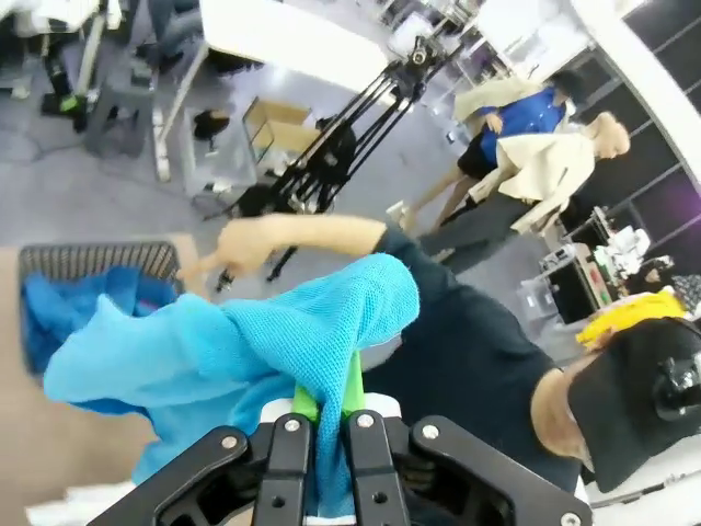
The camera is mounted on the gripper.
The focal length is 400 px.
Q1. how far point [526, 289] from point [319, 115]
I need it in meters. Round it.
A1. ~2.6 m.

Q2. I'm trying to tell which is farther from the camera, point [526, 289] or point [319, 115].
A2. Point [526, 289].

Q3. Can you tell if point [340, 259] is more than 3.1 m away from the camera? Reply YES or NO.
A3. NO.

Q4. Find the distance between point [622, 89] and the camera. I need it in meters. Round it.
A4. ~5.2 m.

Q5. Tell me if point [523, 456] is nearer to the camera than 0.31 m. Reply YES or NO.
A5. NO.

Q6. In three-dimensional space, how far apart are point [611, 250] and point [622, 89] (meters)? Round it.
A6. ~3.5 m.

